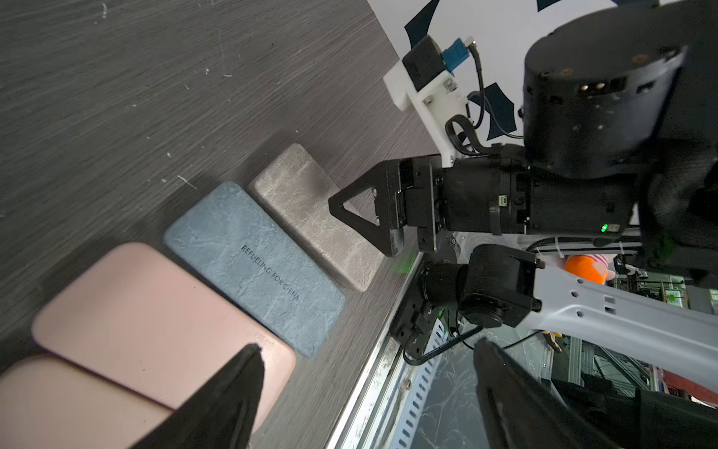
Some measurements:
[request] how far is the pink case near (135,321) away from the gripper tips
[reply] Close to 16.6 cm.
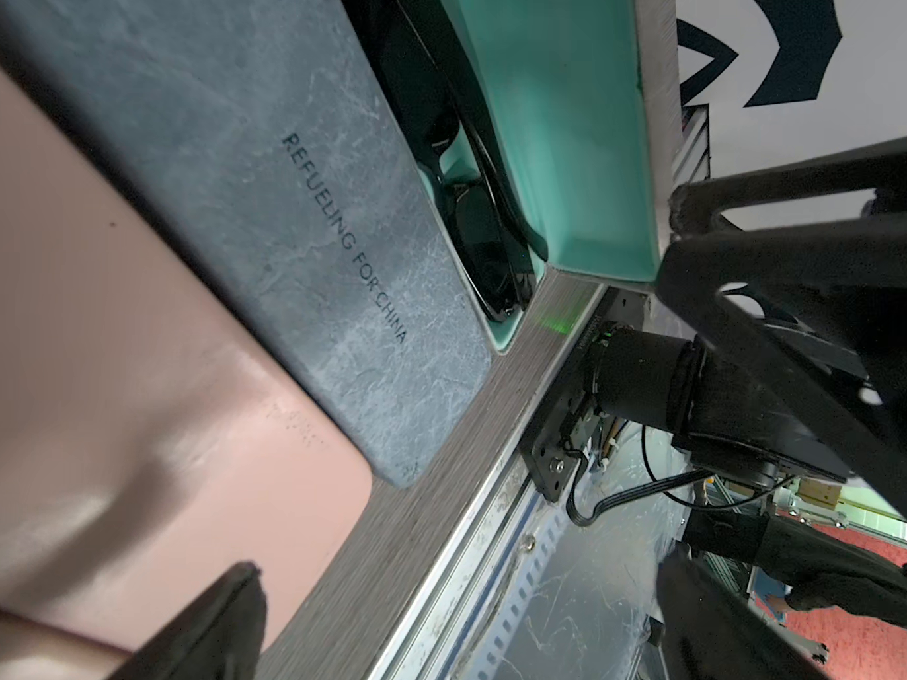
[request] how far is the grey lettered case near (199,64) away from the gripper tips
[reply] Close to 11.6 cm.
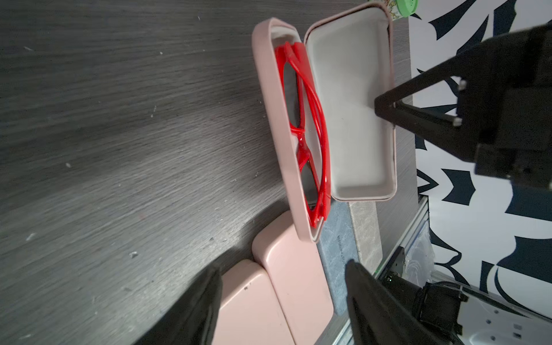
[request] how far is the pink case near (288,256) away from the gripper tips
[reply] Close to 11.5 cm.
